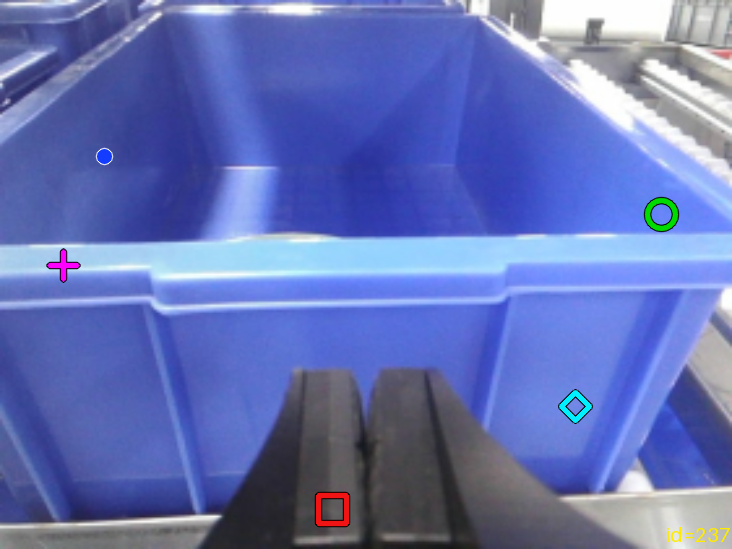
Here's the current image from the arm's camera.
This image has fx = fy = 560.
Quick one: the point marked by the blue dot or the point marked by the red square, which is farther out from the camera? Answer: That's the point marked by the blue dot.
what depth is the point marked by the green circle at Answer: Looks like 25.4 cm.
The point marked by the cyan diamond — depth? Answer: The point marked by the cyan diamond sits about 25.7 cm away.
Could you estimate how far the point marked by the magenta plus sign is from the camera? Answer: That's 19.1 cm.
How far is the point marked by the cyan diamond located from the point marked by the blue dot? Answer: 34.9 cm or so.
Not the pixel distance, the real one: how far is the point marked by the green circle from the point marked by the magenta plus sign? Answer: It's about 24.2 cm.
